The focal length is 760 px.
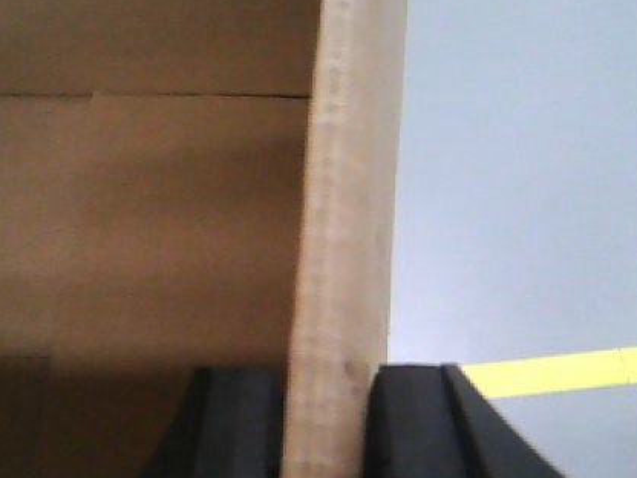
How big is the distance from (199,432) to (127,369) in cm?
24.5

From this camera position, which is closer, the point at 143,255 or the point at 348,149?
the point at 348,149

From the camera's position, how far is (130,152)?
349mm

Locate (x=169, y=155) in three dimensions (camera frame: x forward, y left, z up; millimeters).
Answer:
(347, 68, 38)

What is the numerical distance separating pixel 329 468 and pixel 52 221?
0.954ft

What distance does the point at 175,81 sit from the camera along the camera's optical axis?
1.071 feet

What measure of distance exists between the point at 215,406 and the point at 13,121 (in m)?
0.303

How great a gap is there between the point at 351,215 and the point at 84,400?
0.861ft

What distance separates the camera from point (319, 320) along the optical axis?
8.8 cm

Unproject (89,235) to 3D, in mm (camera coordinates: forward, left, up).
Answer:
(344, 103, 2)

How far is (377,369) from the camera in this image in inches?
4.24

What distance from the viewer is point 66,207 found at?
0.349m

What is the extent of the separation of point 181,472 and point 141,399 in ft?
0.814

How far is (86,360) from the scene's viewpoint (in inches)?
12.96

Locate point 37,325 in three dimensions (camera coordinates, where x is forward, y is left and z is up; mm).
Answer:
(336, 123, -38)

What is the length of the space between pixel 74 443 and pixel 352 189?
0.866ft

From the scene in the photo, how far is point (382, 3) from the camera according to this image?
110mm

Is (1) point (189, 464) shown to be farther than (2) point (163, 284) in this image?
No

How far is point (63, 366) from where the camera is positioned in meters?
0.330

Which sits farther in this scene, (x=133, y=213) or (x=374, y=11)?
(x=133, y=213)

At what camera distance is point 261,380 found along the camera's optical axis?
3.91 inches
